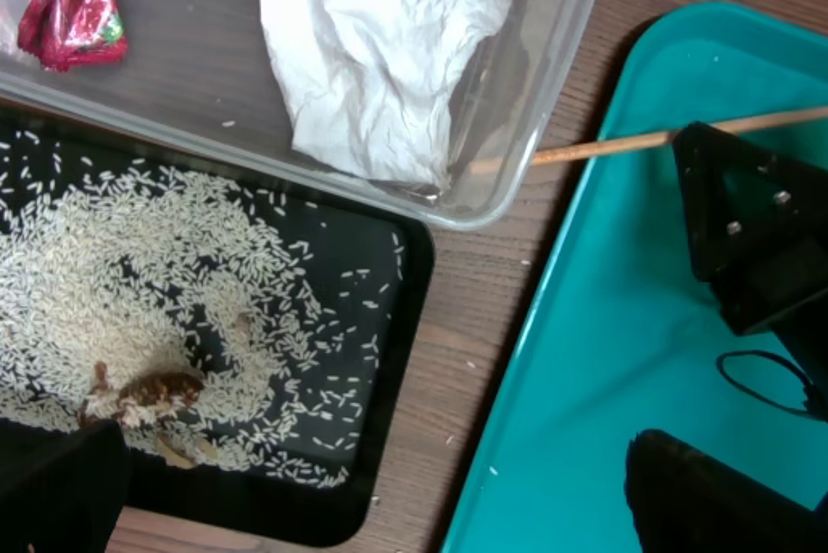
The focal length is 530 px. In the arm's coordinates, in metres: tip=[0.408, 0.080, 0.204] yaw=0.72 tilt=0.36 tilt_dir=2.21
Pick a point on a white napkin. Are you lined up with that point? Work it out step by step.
White napkin: pixel (372, 34)
Going straight down, the gripper lands at: (367, 289)
Error right in the image ≈ 0.001 m
Error up in the image ≈ 0.130 m
Image right, in the arm's axes = (cos(yaw), sin(yaw)) = (cos(0.72), sin(0.72)) = (0.752, 0.659)
Image up, in the arm's axes = (-sin(yaw), cos(yaw)) = (-0.659, 0.752)
Move = error right * image right + error up * image up = 0.001 * (0.752, 0.659) + 0.130 * (-0.659, 0.752) = (-0.085, 0.098) m
New position = tip + move = (0.408, 0.080) + (-0.085, 0.098) = (0.323, 0.178) m
Length of the move = sqrt((-0.085)^2 + 0.098^2) = 0.130 m
Lined up (within 0.02 m)? 0.130 >= 0.02, so no
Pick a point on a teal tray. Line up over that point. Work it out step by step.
Teal tray: pixel (612, 376)
Going straight down, the gripper lands at: (367, 289)
Error right in the image ≈ 0.147 m
Error up in the image ≈ -0.053 m
Image right, in the arm's axes = (cos(yaw), sin(yaw)) = (cos(0.72), sin(0.72)) = (0.752, 0.659)
Image up, in the arm's axes = (-sin(yaw), cos(yaw)) = (-0.659, 0.752)
Move = error right * image right + error up * image up = 0.147 * (0.752, 0.659) + (-0.053) * (-0.659, 0.752) = (0.145, 0.057) m
New position = tip + move = (0.408, 0.080) + (0.145, 0.057) = (0.553, 0.137) m
Length of the move = sqrt(0.145^2 + 0.057^2) = 0.156 m
Lined up already (within 0.02 m)? 0.156 >= 0.02, so no
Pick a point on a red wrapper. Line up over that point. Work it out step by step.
Red wrapper: pixel (73, 29)
Going straight down, the gripper lands at: (367, 289)
Error right in the image ≈ -0.149 m
Error up in the image ≈ 0.135 m
Image right, in the arm's axes = (cos(yaw), sin(yaw)) = (cos(0.72), sin(0.72)) = (0.752, 0.659)
Image up, in the arm's axes = (-sin(yaw), cos(yaw)) = (-0.659, 0.752)
Move = error right * image right + error up * image up = -0.149 * (0.752, 0.659) + 0.135 * (-0.659, 0.752) = (-0.201, 0.003) m
New position = tip + move = (0.408, 0.080) + (-0.201, 0.003) = (0.207, 0.083) m
Length of the move = sqrt((-0.201)^2 + 0.003^2) = 0.201 m
Lined up already (within 0.02 m)? 0.201 >= 0.02, so no
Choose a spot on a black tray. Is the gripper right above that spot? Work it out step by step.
Black tray: pixel (244, 502)
Going straight down, the gripper lands at: (367, 289)
Error right in the image ≈ -0.075 m
Error up in the image ≈ -0.131 m
Image right, in the arm's axes = (cos(yaw), sin(yaw)) = (cos(0.72), sin(0.72)) = (0.752, 0.659)
Image up, in the arm's axes = (-sin(yaw), cos(yaw)) = (-0.659, 0.752)
Move = error right * image right + error up * image up = -0.075 * (0.752, 0.659) + (-0.131) * (-0.659, 0.752) = (0.030, -0.148) m
New position = tip + move = (0.408, 0.080) + (0.030, -0.148) = (0.438, -0.068) m
Length of the move = sqrt(0.030^2 + (-0.148)^2) = 0.151 m
Lined up (within 0.02 m)? 0.151 >= 0.02, so no
